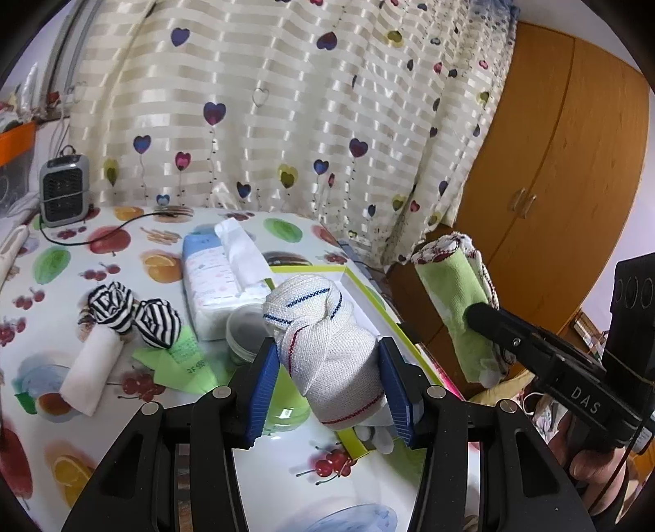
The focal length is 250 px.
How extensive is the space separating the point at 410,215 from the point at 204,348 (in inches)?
36.81

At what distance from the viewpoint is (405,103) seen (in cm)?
66.6

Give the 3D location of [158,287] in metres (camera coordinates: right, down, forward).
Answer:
(-0.232, 0.012, 0.291)

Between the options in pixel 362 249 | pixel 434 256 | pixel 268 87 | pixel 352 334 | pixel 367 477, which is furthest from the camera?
pixel 362 249

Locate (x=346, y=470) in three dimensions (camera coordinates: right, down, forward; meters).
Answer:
(0.019, 0.190, 0.196)

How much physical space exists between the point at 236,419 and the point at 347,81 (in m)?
0.728

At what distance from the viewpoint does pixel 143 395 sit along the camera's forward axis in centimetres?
17.8

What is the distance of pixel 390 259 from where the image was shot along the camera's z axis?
1.134 metres

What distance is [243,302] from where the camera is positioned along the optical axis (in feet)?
0.823

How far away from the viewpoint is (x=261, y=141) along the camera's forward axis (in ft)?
1.911

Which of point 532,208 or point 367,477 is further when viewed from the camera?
point 532,208

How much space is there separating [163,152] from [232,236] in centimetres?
39.3

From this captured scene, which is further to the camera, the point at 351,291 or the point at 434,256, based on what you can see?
the point at 351,291

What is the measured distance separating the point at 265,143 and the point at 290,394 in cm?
62.3

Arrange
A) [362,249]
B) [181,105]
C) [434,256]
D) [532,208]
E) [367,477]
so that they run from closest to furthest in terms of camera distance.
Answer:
[434,256]
[367,477]
[181,105]
[532,208]
[362,249]

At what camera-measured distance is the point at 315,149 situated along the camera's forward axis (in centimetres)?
64.6

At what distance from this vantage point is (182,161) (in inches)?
19.85

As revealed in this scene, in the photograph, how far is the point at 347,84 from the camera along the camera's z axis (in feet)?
1.718

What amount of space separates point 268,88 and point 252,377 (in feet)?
2.137

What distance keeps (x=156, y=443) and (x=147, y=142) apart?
2.061 ft

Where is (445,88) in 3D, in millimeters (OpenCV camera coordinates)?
(443, -708, 666)

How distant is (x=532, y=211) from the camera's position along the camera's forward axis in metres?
0.665
